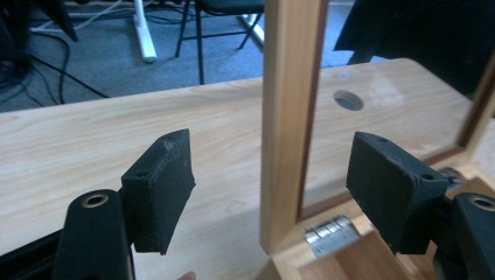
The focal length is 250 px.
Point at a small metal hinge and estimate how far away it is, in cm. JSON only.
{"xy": [334, 233], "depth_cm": 17.5}
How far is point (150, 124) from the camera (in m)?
0.31
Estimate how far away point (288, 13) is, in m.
0.10
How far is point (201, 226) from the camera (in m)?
0.24
